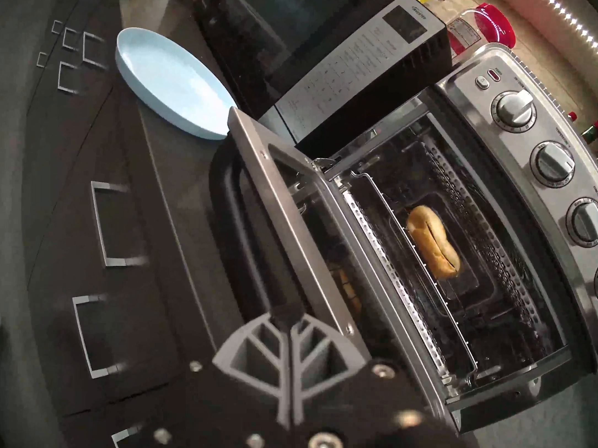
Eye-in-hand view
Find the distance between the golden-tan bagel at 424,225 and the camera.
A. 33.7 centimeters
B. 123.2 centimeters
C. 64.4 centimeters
A.

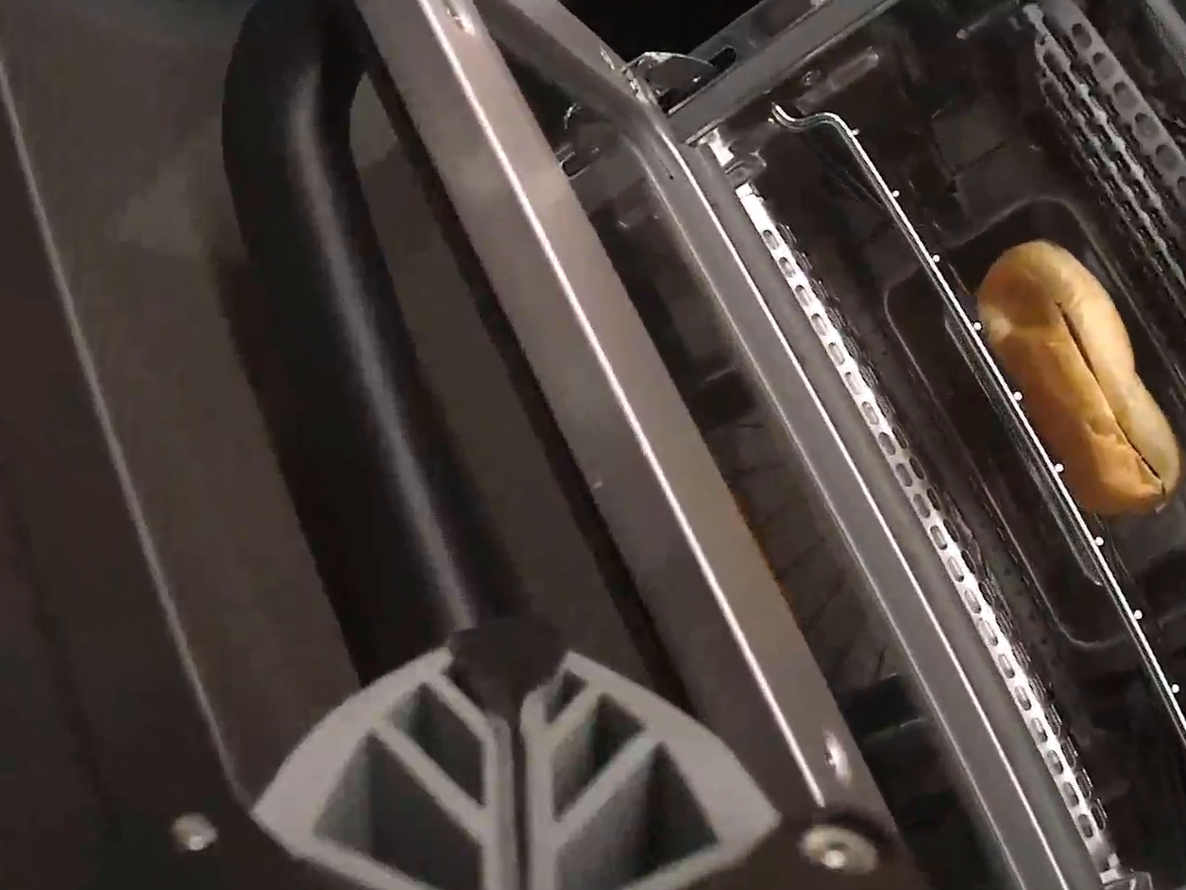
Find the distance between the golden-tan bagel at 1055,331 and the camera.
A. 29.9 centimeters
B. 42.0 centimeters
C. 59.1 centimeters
A.

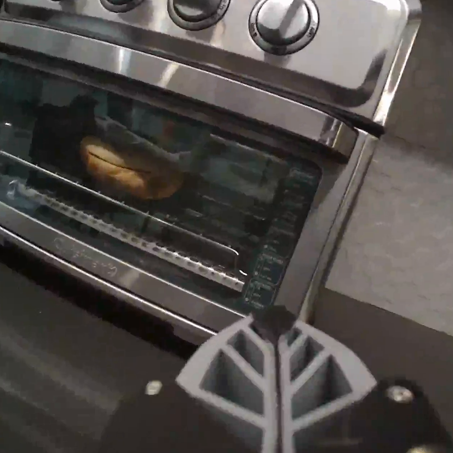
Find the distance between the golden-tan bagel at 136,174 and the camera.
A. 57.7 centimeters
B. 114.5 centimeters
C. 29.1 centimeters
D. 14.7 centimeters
C.

